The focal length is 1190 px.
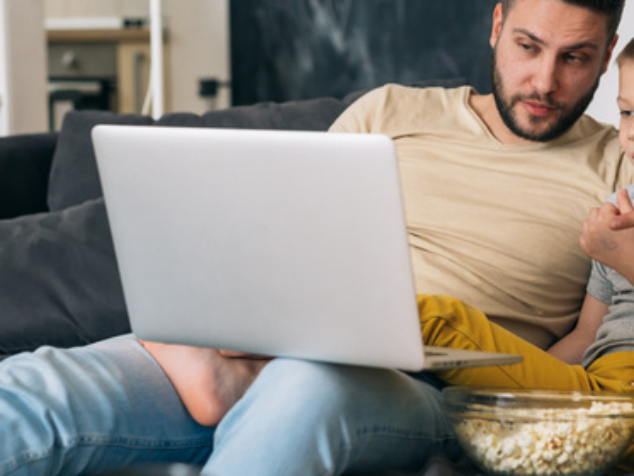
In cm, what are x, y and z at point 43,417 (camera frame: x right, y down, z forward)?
(-30, 19, 133)

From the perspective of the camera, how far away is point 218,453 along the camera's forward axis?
122cm

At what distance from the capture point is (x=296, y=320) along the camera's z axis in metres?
1.19

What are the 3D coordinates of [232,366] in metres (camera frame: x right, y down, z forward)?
(-0.10, 0.15, 1.43)

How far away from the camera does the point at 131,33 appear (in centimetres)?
490

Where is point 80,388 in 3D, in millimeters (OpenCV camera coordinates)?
(-266, 169, 1386)

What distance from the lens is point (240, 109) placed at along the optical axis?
2.26 metres

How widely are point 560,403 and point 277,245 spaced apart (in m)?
0.37

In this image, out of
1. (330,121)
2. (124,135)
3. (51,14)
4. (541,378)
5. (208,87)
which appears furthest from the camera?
(51,14)

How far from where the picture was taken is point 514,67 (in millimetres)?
1758

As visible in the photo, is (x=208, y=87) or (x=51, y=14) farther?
(x=51, y=14)

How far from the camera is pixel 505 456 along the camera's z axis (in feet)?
4.32

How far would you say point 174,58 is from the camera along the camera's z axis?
4.78 m

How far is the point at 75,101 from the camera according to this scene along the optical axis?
4.89 metres

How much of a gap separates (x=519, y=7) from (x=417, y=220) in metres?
0.35

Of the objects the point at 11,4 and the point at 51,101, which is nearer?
the point at 11,4

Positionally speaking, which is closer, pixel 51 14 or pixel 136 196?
pixel 136 196

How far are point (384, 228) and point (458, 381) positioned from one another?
0.46 meters

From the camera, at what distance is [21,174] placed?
239cm

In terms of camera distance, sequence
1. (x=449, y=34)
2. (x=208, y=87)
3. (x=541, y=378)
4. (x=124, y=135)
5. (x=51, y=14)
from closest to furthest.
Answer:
(x=124, y=135) → (x=541, y=378) → (x=449, y=34) → (x=208, y=87) → (x=51, y=14)

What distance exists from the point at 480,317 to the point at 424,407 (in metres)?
0.15

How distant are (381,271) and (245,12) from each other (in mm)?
3026

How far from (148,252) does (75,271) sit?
786 mm
